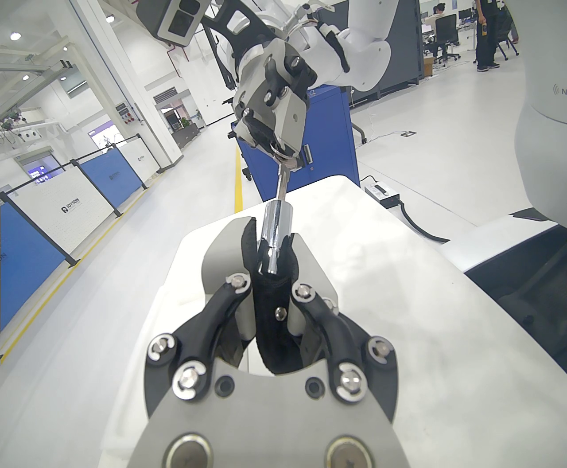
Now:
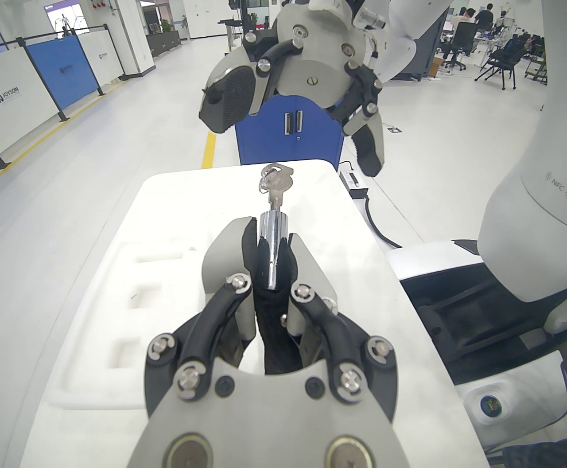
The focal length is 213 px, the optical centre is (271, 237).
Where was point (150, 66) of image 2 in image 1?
[179, 156]
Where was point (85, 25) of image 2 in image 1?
[122, 138]
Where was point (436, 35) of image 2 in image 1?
[418, 39]
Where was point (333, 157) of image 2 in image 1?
[350, 173]
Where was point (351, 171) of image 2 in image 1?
[375, 183]
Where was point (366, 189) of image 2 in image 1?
[397, 196]
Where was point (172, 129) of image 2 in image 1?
[205, 198]
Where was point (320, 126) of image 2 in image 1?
[329, 152]
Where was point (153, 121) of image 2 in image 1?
[189, 197]
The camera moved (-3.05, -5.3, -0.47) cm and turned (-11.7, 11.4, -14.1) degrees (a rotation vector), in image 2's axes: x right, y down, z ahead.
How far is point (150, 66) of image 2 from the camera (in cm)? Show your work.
Match in image 1: (179, 156)
Lens distortion: too large to triangulate
Depth by eye ≈ 489.3 cm
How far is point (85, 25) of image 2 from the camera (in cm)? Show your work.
Match in image 1: (122, 138)
Lens distortion: too large to triangulate
Depth by eye ≈ 366.1 cm
